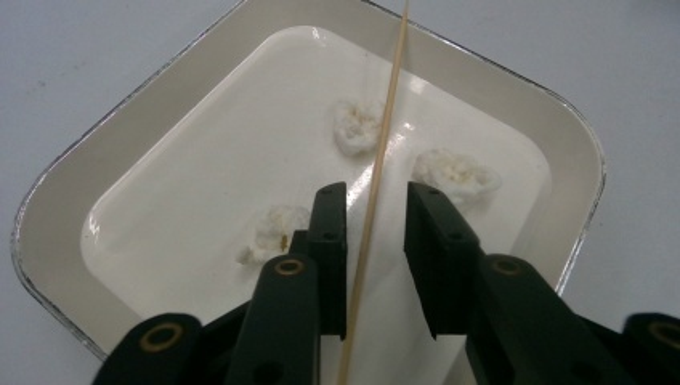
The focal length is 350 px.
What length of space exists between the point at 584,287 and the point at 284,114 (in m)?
0.12

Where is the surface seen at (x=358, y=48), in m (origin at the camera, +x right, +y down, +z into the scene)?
(0.008, -0.064, 0.153)

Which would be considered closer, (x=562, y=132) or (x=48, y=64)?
(x=562, y=132)

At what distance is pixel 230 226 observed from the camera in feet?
0.40

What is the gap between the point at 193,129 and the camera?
13.6cm

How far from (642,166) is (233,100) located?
0.17 m

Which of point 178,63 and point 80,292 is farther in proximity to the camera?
point 178,63

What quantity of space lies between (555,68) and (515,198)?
2.84 inches

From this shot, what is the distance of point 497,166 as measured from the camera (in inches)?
5.21

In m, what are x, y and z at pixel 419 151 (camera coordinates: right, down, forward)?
(0.030, -0.016, 0.134)

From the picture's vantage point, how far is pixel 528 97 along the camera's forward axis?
129 mm

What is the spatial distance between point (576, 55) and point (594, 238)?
0.289 feet

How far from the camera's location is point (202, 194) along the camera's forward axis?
126 mm

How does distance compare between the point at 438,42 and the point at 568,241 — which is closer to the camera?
the point at 568,241

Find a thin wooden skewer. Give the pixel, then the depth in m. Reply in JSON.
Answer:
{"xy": [384, 145], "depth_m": 0.134}

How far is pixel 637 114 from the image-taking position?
0.15 meters

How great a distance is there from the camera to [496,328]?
0.191 feet

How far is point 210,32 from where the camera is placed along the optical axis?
0.440 ft

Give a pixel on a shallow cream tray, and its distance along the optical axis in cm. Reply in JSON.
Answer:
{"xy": [48, 209], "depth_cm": 11.0}
